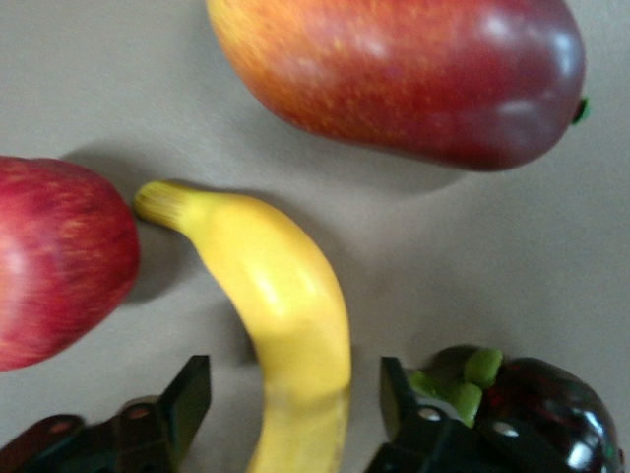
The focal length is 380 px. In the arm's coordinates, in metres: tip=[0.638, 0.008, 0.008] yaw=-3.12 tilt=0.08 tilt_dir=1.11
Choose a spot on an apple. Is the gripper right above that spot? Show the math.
Apple: at (69, 236)
Going straight down, the gripper lands at: (294, 385)
Offset right in the picture ≈ -0.060 m
Offset up in the picture ≈ 0.072 m
Picture right, in the arm's axes = (cos(yaw), sin(yaw)) = (cos(-3.12), sin(-3.12)) = (-1.000, -0.022)
Picture up, in the arm's axes = (-sin(yaw), cos(yaw)) = (0.022, -1.000)
Move = offset right × picture right + offset up × picture up = -0.060 × (-1.000, -0.022) + 0.072 × (0.022, -1.000) = (0.062, -0.071) m
New position = tip + move = (0.638, 0.008) + (0.062, -0.071) = (0.700, -0.063) m
Distance to move = √(0.062² + (-0.071)²) = 0.094 m
Lined up (within 0.02 m)? 0.094 ≥ 0.02, so no
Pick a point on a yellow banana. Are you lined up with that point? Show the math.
Yellow banana: at (279, 280)
Going straight down, the gripper lands at: (294, 385)
Offset right in the picture ≈ -0.002 m
Offset up in the picture ≈ 0.053 m
Picture right, in the arm's axes = (cos(yaw), sin(yaw)) = (cos(-3.12), sin(-3.12)) = (-1.000, -0.022)
Picture up, in the arm's axes = (-sin(yaw), cos(yaw)) = (0.022, -1.000)
Move = offset right × picture right + offset up × picture up = -0.002 × (-1.000, -0.022) + 0.053 × (0.022, -1.000) = (0.003, -0.053) m
New position = tip + move = (0.638, 0.008) + (0.003, -0.053) = (0.641, -0.045) m
Distance to move = √(0.003² + (-0.053)²) = 0.053 m
Lined up (within 0.02 m)? 0.053 ≥ 0.02, so no
